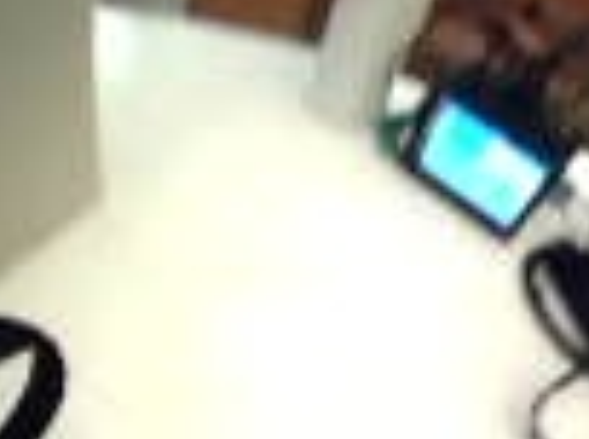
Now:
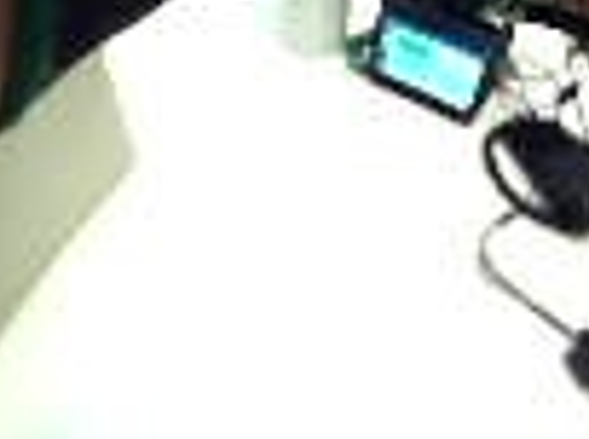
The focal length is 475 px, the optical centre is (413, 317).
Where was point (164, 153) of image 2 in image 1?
[149, 197]
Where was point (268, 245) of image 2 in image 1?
[267, 350]
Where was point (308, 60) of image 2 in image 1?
[337, 130]
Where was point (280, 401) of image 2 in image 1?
out of view
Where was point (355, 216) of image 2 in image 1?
[379, 332]
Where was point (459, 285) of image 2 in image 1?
[497, 438]
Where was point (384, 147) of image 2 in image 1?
[415, 251]
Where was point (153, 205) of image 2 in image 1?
[122, 261]
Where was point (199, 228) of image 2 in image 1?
[177, 307]
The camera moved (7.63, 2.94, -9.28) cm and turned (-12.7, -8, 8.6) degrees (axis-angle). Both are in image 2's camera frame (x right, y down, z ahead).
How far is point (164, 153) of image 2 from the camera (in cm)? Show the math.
Same point in image 1: (149, 197)
Lens distortion: too large to triangulate
Estimated depth ≈ 44.5 cm
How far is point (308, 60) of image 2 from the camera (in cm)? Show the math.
Same point in image 1: (337, 130)
Lens distortion: too large to triangulate
Estimated depth ≈ 54.2 cm
